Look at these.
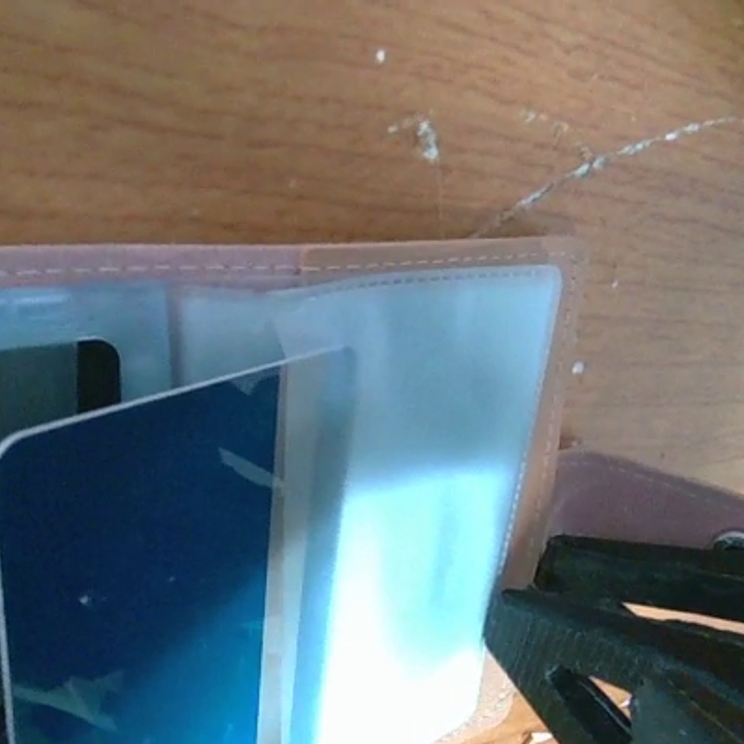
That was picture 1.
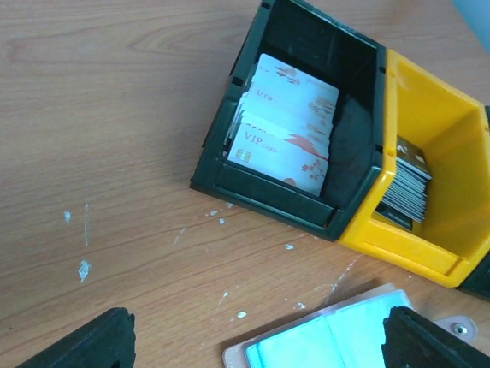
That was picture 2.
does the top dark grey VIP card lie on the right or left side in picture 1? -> left
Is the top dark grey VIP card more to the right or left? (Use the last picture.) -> right
